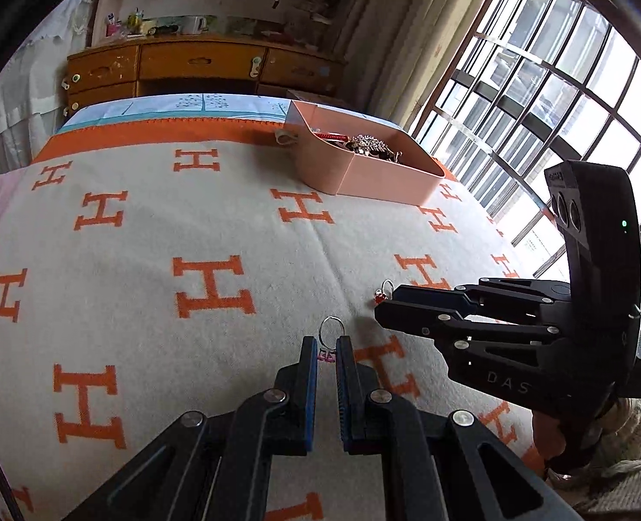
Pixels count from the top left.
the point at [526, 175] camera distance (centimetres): 57.6
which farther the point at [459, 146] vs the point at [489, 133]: point at [459, 146]
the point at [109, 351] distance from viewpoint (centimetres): 10.5
